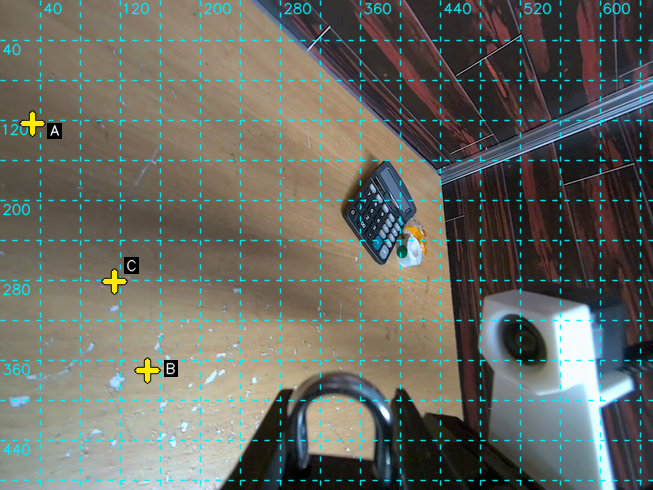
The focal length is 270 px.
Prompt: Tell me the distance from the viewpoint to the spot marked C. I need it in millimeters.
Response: The spot marked C sits about 236 millimeters away.

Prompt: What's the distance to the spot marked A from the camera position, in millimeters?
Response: The spot marked A sits about 224 millimeters away.

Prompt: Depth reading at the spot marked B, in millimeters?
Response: Roughly 238 millimeters from the viewpoint.

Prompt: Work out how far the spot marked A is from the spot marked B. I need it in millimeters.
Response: The distance is about 200 millimeters.

